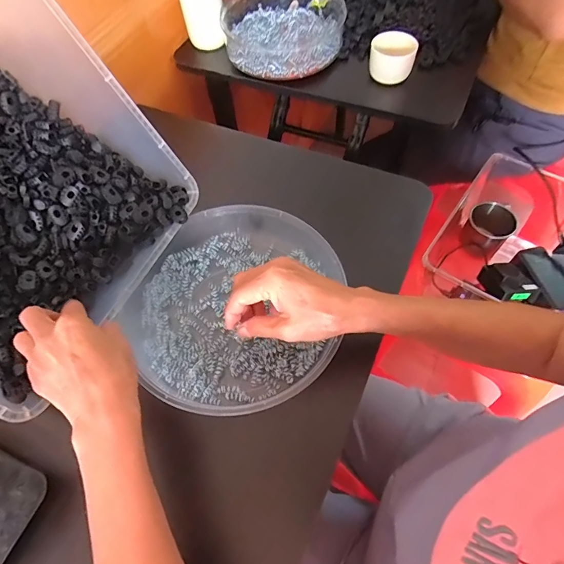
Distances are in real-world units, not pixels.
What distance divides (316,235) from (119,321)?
0.23 metres

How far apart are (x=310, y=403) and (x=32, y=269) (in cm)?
34.1

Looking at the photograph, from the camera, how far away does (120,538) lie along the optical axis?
245 mm

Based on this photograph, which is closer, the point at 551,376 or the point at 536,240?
the point at 551,376

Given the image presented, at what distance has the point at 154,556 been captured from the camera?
242 mm

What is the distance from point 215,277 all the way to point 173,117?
0.30 m

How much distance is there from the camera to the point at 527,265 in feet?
2.34

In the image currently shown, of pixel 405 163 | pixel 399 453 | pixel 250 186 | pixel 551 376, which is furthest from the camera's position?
pixel 405 163

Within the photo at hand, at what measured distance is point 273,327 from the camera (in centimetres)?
33.7

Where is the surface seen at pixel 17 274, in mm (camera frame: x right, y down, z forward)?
(-262, -7, 385)

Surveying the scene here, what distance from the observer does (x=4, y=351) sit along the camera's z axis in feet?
1.14

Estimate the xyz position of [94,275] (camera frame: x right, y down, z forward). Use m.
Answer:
(-0.198, -0.007, 0.411)

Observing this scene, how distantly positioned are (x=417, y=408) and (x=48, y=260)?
48.7cm

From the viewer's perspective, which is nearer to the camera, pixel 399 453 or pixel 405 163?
pixel 399 453

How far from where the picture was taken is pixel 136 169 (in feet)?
1.50

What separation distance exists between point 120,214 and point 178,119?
25.2cm

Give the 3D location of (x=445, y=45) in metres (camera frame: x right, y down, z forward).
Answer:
(0.276, -0.398, 0.654)

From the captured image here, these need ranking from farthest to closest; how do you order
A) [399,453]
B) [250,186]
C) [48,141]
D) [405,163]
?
[405,163], [250,186], [399,453], [48,141]

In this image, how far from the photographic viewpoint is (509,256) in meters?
0.78

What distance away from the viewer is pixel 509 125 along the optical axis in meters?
0.80

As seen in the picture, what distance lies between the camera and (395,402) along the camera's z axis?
54.1 centimetres

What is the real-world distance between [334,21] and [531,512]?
0.71 metres

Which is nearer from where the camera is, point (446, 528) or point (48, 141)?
point (446, 528)
